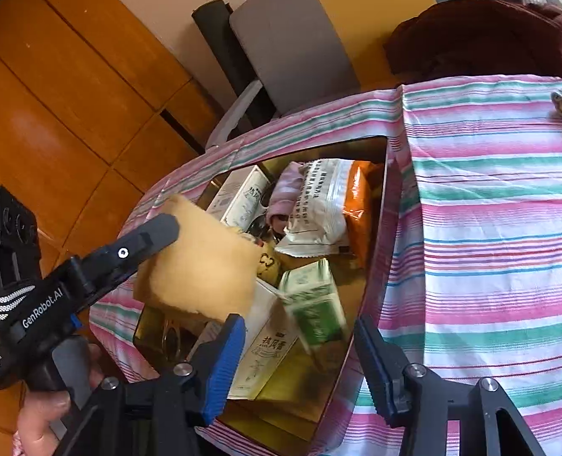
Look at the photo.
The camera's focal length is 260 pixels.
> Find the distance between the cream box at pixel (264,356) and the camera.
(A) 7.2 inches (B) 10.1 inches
A
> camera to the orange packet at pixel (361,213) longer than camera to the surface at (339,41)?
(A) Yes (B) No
B
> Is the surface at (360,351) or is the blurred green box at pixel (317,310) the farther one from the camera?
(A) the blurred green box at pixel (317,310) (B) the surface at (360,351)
A
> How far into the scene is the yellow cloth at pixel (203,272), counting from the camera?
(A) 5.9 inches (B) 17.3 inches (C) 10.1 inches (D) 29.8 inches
A
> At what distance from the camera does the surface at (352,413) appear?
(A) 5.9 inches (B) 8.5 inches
A
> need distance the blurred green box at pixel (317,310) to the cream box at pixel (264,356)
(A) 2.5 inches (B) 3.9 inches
A
